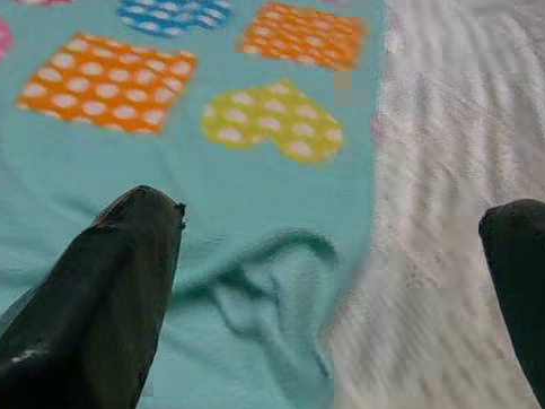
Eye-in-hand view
What depth would a depth sensor at the camera report for the point at (404, 268)? -> Roughly 33.8 centimetres.
So how far away from us is the point at (458, 170) in this picture? -> I'd say 41.9 centimetres.
Need depth of the point at (521, 113) from the camera. -> The point at (521, 113) sits about 49.2 centimetres away.
How far is the point at (340, 368) from where the picture was taken? -> Estimated at 28.1 centimetres.
